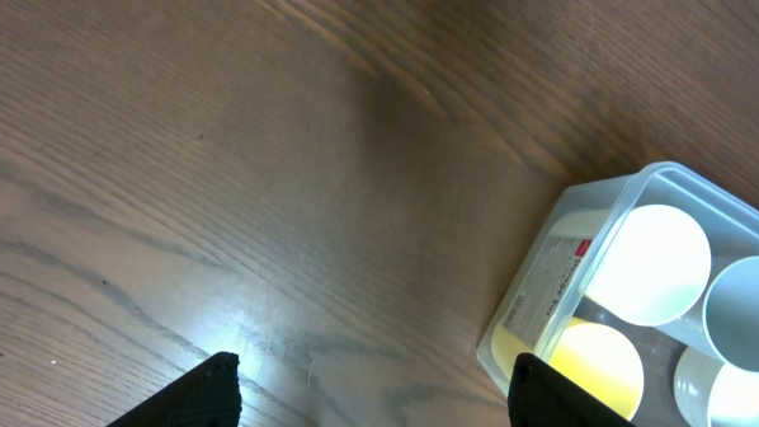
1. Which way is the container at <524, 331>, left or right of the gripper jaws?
Right
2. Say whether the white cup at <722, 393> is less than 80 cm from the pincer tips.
Yes
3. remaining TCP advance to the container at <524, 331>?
145 mm
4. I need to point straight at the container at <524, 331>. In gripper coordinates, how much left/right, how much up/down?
Right: 104 mm, down: 108 mm
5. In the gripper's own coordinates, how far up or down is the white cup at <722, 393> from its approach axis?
Down: 183 mm
